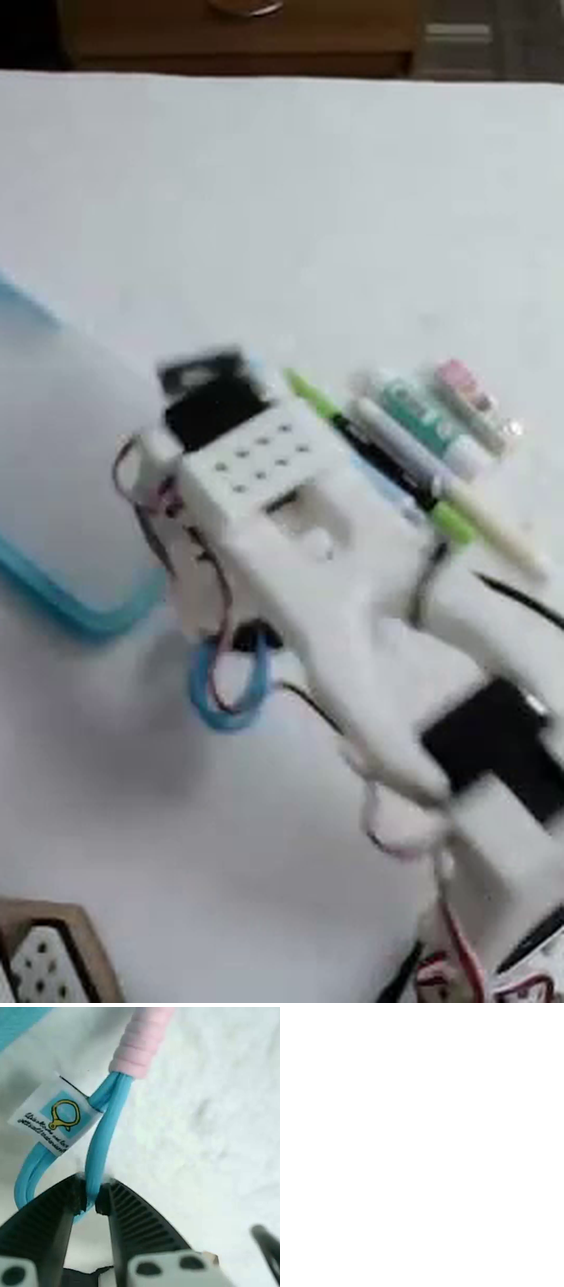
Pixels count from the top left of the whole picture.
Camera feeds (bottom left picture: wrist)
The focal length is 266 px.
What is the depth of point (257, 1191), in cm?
20.5
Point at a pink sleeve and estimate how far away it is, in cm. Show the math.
Position in the image: (143, 1038)
Endpoints: (125, 1030), (160, 1045)
Apparent size = √((160 − 125)² + (1045 − 1030)²) = 38 px
Physical size ≈ 1.5 cm
Depth = focal length × physical size / apparent size = 266 × 1.5 / 38 = 10.5 cm
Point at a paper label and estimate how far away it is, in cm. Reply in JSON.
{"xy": [58, 1116], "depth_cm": 11.8}
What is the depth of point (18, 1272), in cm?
7.3
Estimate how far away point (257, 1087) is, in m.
0.147
